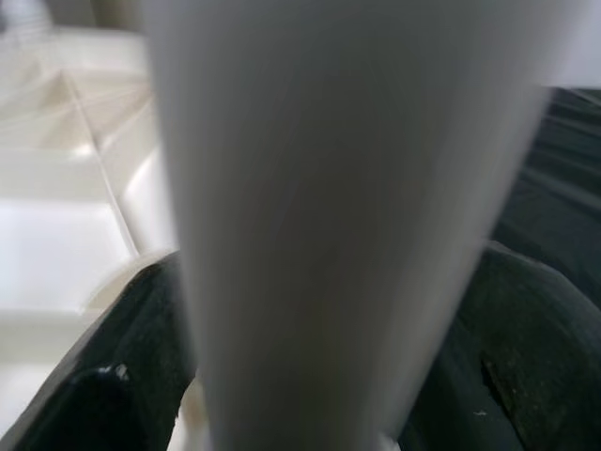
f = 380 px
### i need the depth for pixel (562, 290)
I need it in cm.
The depth is 6.3cm.

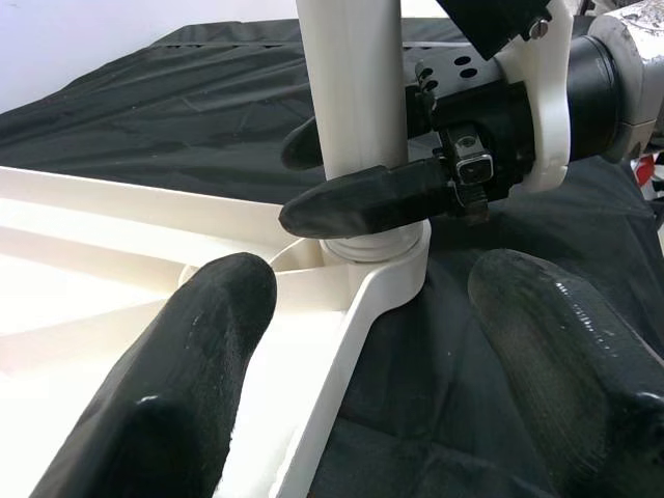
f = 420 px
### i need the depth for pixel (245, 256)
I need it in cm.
The depth is 9.8cm.

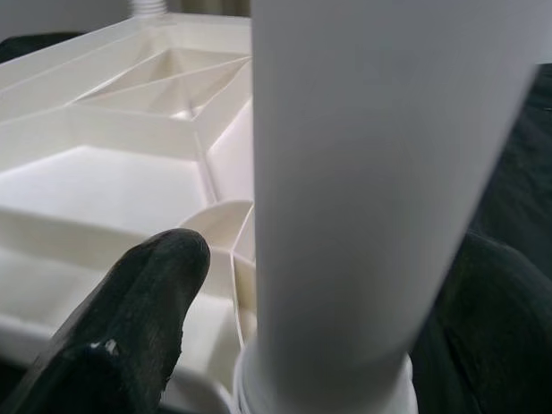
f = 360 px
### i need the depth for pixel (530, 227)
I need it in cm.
The depth is 19.8cm.

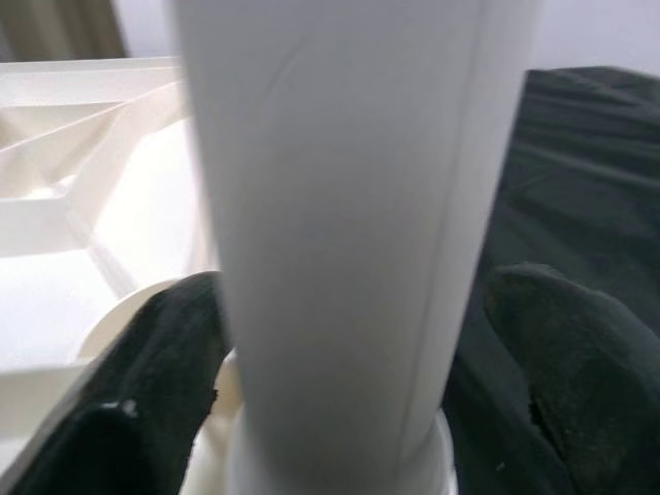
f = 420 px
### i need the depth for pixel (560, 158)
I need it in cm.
The depth is 30.2cm.

